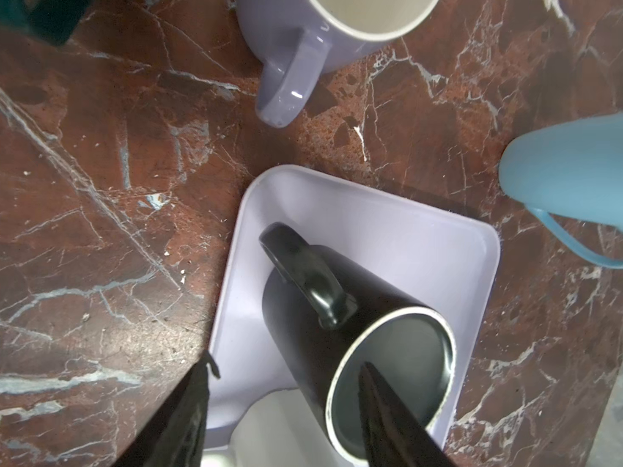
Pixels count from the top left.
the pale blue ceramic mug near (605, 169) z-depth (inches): 8.1
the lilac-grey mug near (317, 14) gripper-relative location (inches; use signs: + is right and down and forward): [+0.5, -4.1, +2.6]
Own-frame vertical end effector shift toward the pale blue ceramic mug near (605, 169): up
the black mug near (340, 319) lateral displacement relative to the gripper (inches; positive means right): +1.0
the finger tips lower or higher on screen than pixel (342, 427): higher
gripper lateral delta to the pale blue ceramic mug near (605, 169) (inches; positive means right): +9.2
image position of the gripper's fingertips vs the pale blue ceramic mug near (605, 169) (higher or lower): lower
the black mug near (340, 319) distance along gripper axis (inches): 1.3
